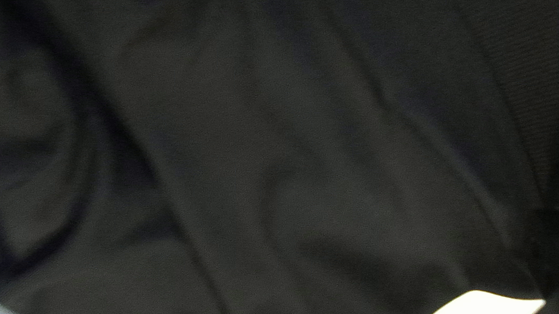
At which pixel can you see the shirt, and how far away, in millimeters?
(305,124), 189 millimeters

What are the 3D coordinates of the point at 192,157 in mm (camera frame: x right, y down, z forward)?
(-32, 1, 212)

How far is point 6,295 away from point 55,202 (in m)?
0.073

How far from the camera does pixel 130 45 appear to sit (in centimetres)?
18.7

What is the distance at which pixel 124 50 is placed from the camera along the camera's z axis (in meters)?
0.189

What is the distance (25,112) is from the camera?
207 millimetres

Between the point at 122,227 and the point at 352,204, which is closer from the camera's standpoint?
the point at 352,204

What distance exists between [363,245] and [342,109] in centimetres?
5.8

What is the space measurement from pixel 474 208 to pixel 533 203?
0.020 meters

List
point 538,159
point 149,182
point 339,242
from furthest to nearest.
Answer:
1. point 149,182
2. point 339,242
3. point 538,159

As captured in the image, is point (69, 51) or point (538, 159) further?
point (69, 51)

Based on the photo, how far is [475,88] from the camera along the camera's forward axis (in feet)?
0.503

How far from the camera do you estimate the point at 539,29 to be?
137 millimetres

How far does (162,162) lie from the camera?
21.6 cm

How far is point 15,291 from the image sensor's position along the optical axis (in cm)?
26.2

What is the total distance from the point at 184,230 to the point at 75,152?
52mm

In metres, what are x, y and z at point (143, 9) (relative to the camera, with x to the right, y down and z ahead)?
(-0.040, -0.044, 0.179)

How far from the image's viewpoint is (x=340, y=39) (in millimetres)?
164
